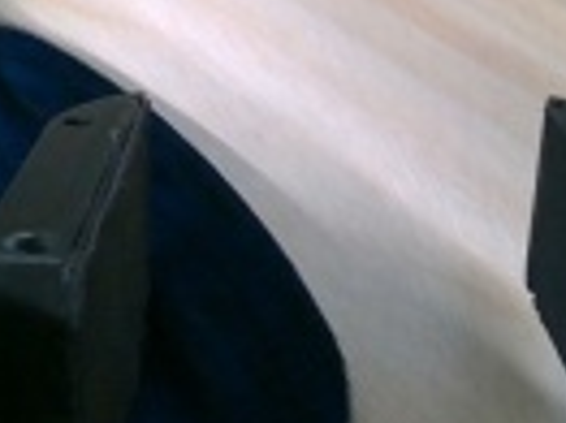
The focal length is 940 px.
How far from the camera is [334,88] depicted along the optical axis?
142 mm

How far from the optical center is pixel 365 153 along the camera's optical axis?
13.8cm

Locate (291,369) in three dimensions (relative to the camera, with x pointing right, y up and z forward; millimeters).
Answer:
(1, -19, 120)

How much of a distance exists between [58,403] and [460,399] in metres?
0.069

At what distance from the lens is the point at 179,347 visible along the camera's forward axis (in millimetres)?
97

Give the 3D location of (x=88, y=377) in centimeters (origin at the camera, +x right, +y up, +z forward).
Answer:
(-1.5, -1.3, 7.4)

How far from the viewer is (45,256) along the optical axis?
69mm

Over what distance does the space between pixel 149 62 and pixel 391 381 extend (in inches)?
2.36

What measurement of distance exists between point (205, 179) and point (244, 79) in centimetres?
4.0

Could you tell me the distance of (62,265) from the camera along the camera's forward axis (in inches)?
2.71

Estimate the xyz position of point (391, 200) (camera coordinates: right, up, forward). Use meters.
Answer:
(0.015, 0.002, 0.136)

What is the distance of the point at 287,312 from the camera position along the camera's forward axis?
0.372 feet

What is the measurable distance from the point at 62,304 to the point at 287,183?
7.2cm

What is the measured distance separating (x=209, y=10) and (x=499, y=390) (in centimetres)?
7.1

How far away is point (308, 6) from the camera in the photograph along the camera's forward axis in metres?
0.147

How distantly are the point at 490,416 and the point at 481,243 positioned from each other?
0.075 feet

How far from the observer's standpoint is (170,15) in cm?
14.8

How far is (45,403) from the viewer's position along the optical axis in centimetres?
7.2
